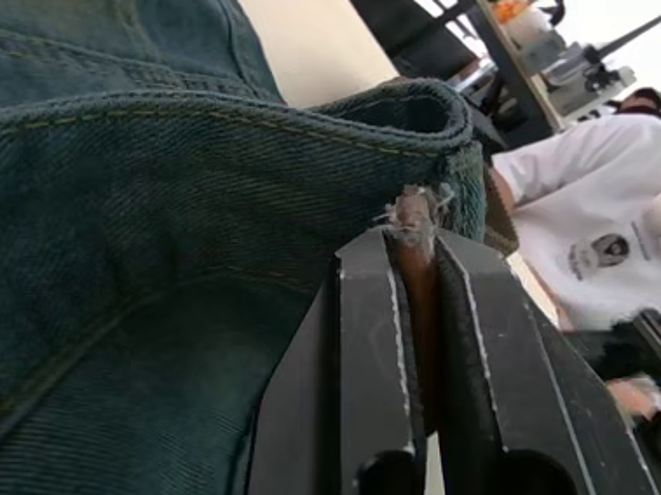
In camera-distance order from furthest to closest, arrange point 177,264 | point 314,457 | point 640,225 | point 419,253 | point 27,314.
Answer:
point 640,225 > point 177,264 > point 27,314 > point 419,253 > point 314,457

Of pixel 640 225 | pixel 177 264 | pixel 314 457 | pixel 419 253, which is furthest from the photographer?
pixel 640 225

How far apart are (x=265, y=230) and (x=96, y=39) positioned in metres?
0.109

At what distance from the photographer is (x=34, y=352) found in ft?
0.363

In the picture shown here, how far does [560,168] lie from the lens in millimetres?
1157

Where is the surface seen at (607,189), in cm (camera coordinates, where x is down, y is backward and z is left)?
(-9.6, -109.5, -44.9)

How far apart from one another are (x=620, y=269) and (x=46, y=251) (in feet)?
3.466

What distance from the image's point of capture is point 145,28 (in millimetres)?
226

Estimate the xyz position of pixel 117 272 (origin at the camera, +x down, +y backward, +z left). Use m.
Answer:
(0.004, -0.124, 0.038)

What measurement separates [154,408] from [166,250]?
1.12 inches

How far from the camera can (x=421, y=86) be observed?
14.0cm

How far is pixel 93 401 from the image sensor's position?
117 millimetres

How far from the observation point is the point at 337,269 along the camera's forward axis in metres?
0.083

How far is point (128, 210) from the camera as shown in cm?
11.8

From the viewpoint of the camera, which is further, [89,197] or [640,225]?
[640,225]

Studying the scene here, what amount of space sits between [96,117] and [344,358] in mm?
61

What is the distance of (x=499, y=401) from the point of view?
64 mm

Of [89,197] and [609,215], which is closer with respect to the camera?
[89,197]

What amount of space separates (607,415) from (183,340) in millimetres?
87

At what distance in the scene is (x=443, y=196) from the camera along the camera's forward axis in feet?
0.367

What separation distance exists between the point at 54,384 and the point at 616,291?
1.040 metres

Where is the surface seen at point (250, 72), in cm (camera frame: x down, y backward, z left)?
(-7.3, -28.1, 3.4)
